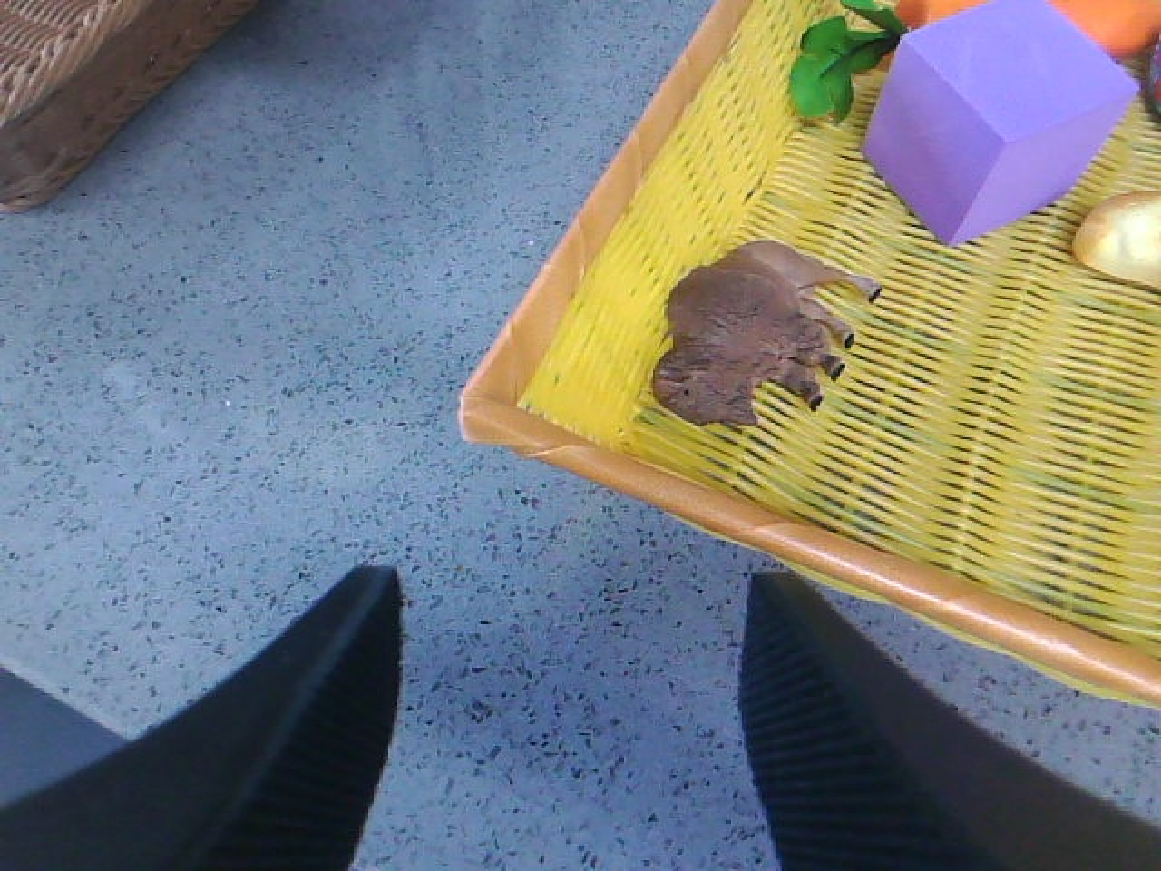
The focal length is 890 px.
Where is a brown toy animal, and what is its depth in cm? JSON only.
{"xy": [748, 318], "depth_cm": 29.1}
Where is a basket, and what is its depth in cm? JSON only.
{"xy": [969, 485], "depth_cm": 28.7}
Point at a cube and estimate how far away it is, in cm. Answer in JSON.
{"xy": [1002, 100], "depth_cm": 30.8}
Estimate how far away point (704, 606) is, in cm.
27.8
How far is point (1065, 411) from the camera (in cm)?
30.3
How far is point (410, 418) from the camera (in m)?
0.317
